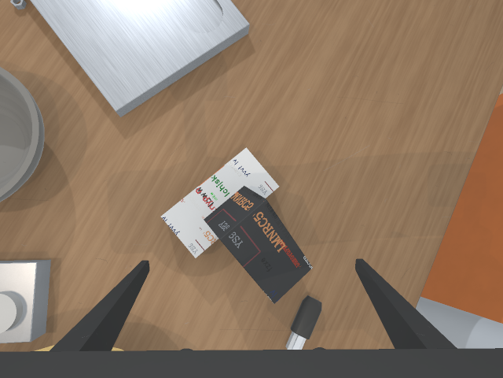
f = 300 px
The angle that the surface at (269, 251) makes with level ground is 28°.
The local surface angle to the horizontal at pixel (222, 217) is 62°.
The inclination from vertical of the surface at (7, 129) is 90°.
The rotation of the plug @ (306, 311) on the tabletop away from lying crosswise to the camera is 63°.
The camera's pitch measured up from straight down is 10°.
